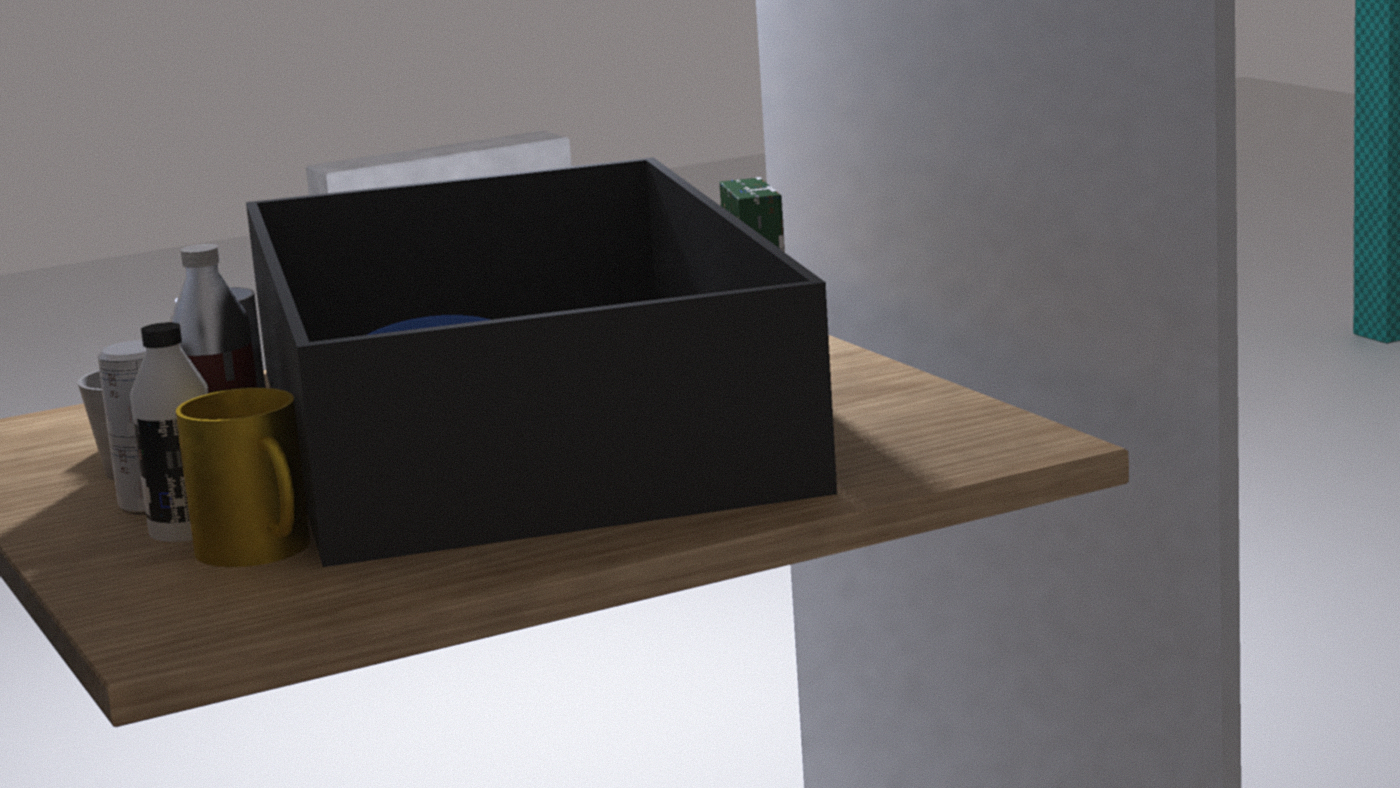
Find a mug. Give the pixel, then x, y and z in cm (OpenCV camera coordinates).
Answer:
[243, 477], at (-33.9, 6.2, 182.2)

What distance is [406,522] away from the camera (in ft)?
6.02

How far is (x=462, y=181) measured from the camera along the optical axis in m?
2.38

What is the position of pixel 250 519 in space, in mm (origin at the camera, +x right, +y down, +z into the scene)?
(-335, 94, 1831)

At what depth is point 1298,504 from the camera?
396.7 cm

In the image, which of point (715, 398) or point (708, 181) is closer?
point (715, 398)

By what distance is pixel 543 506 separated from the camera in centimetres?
185.6

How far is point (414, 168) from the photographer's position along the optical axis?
16.884 feet

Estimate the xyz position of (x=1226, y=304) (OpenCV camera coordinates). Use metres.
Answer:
(0.424, -0.072, 1.975)

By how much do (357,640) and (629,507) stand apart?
266 mm

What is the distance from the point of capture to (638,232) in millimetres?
2435

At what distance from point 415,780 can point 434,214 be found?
1.04m

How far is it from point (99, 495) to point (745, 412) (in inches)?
22.15

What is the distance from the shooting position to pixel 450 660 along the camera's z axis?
3560mm

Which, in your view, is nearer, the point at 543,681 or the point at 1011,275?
the point at 1011,275

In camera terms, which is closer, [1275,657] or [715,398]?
[715,398]

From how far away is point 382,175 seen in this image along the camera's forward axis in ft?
16.79

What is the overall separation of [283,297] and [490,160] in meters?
3.31
